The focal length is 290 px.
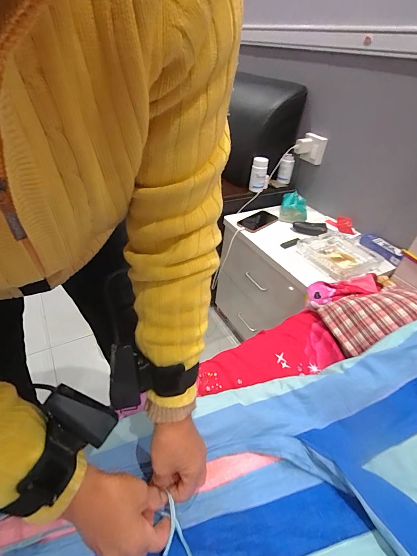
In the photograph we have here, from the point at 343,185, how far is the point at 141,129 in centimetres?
101.7

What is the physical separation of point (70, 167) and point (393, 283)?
2.753 ft

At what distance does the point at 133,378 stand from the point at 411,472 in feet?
1.37

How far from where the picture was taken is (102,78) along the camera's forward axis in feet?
0.53

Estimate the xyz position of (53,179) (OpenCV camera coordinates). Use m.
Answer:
(-0.098, -0.062, 0.182)

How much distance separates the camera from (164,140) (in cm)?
21.1

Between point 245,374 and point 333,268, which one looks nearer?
point 245,374

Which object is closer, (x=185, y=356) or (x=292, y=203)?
(x=185, y=356)

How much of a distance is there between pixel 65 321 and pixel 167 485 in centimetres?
96.6

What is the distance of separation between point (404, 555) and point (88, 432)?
36.7cm

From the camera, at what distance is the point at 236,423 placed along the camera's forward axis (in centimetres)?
43.5

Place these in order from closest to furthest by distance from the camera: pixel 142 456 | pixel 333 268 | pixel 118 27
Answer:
pixel 118 27, pixel 142 456, pixel 333 268

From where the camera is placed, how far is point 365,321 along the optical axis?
60.8 cm

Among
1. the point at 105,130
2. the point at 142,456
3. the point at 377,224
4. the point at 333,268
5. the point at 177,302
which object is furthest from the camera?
the point at 377,224

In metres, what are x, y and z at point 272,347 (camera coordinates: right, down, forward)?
(0.136, 0.147, 0.610)

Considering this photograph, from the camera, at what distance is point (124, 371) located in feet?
1.05

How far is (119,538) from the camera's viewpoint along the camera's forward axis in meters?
0.28

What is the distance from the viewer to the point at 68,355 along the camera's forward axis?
43.62 inches

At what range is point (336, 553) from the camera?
321mm

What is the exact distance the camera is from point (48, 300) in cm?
115.2

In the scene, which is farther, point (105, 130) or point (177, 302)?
point (177, 302)

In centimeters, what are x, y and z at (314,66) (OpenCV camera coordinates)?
(34.9, -69.9, 95.4)

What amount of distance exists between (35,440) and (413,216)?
95.1 centimetres
